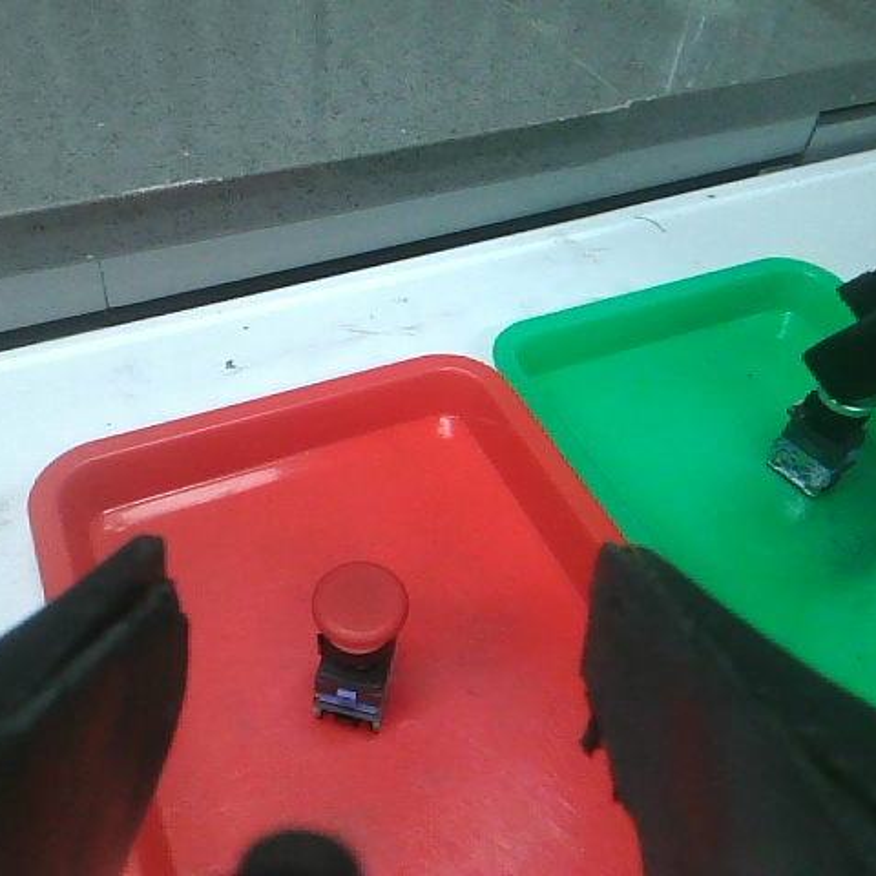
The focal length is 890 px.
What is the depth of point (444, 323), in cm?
58.7
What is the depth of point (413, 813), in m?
0.36
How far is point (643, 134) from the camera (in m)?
0.64
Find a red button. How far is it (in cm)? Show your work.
Location: (362, 601)
Edge pixels: (312, 607), (407, 607)
Apparent span = 407 - 312 = 95 px
Real span ≈ 3.7 cm
Depth = focal length × real span / apparent span = 890 × 3.7 / 95 = 34.7 cm
